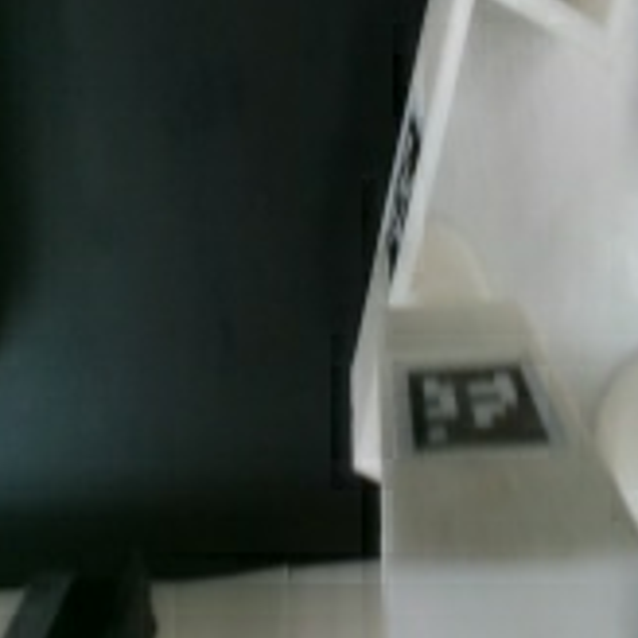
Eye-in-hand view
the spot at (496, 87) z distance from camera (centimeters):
15.2
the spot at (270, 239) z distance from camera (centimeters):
16.5
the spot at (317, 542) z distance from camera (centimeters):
18.5
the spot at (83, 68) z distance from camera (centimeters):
15.7
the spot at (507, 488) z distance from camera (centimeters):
8.0
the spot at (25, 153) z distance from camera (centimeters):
16.2
